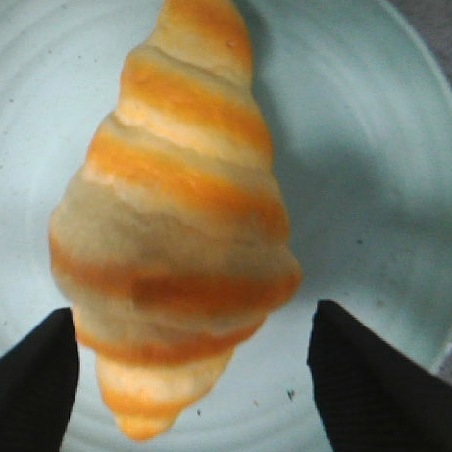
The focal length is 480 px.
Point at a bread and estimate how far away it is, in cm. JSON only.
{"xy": [174, 262], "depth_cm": 13.5}
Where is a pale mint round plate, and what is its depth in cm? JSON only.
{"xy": [2, 102], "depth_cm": 17.3}
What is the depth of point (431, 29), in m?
0.198
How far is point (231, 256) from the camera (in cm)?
14.2
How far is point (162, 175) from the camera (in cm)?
14.4
